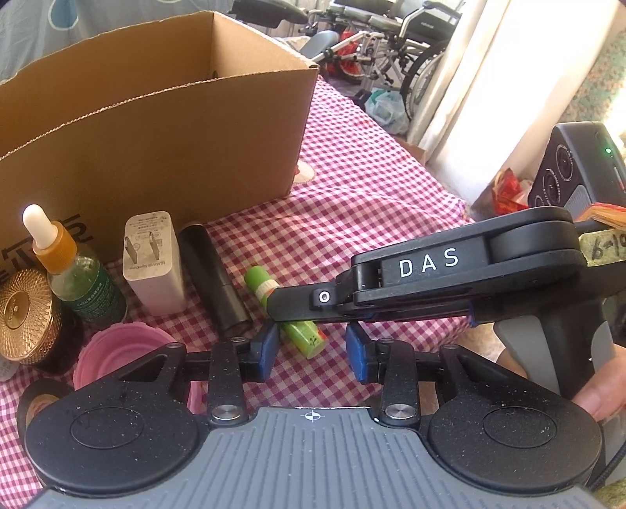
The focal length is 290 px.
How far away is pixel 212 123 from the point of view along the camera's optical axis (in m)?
0.133

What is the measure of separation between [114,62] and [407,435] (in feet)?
1.161

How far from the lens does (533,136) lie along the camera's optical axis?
2.485 ft

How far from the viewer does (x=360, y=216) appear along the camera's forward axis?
227 mm

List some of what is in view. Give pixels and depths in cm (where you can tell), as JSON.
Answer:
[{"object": "open cardboard box", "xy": [164, 129], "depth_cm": 11.8}, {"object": "pink cup", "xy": [125, 356]}, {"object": "tape roll", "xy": [37, 403]}, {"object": "green glue stick", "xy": [301, 333], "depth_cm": 14.5}, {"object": "black cylinder", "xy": [213, 274], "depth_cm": 15.9}, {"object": "gold-lidded jar", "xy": [24, 313]}]

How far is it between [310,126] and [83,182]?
236mm

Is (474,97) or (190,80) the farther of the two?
(474,97)

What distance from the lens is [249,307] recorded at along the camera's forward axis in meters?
0.170

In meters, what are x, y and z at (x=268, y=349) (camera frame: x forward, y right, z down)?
(0.109, -0.018, 0.035)

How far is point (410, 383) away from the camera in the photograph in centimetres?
7.3

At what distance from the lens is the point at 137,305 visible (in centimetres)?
15.4

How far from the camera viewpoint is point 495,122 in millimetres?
785

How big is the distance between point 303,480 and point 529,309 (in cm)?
11.0

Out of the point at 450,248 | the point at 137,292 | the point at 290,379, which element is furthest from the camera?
the point at 290,379

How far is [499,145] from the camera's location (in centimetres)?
81.2

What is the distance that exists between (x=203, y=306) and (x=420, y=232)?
17.7 cm

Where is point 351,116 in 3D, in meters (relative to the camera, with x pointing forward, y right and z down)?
(0.317, 0.044, -0.167)

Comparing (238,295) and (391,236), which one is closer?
(238,295)
